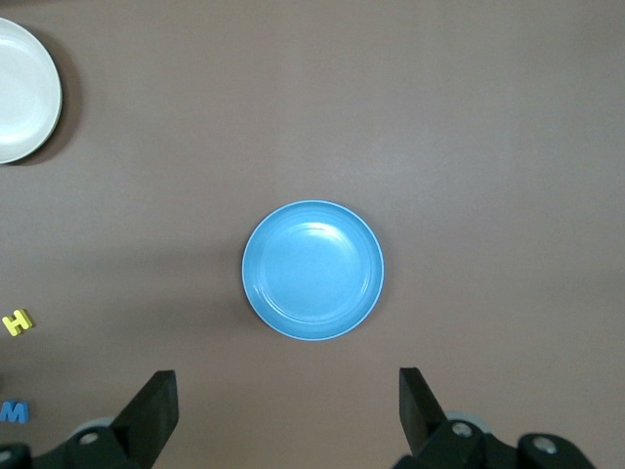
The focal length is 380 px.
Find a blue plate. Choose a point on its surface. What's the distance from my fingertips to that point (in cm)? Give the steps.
Where the fingertips would meet: pixel (289, 373), depth ≈ 16.4 cm
Blue plate: pixel (312, 270), depth ≈ 54.2 cm
Forward = object depth − fingertip depth = 54.2 − 16.4 = 37.8 cm
Right of the fingertips ≈ 0.8 cm
Down from the fingertips ≈ -1.1 cm
Total distance = √(forward² + right² + down²) = √(37.8² + 0.8² + (-1.1)²) = 37.8 cm
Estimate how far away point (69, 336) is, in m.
0.562
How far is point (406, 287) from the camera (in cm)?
54.9
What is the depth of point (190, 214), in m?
0.546
